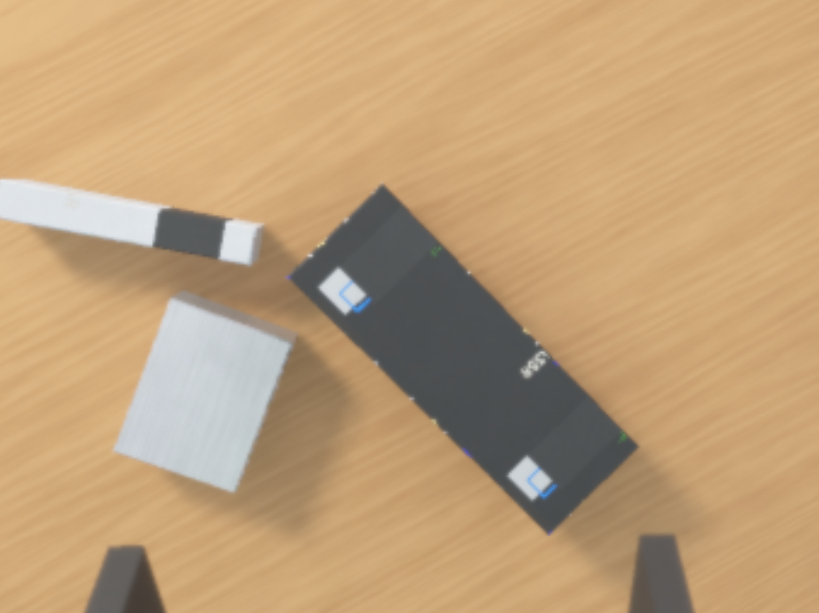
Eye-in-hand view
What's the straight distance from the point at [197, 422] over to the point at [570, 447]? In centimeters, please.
14.5 cm
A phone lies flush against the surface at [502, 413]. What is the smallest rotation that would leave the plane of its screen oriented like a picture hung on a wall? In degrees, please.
90°
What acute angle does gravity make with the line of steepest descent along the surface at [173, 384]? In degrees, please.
90°
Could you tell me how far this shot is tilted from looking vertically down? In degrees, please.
8°
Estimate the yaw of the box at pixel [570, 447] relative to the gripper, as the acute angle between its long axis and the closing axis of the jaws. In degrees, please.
47°
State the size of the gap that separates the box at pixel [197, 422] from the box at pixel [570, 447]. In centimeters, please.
1.8 cm
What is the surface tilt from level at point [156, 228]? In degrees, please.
0°
